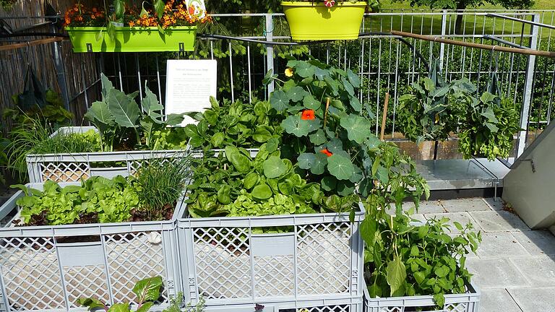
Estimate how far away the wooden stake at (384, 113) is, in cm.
283.0
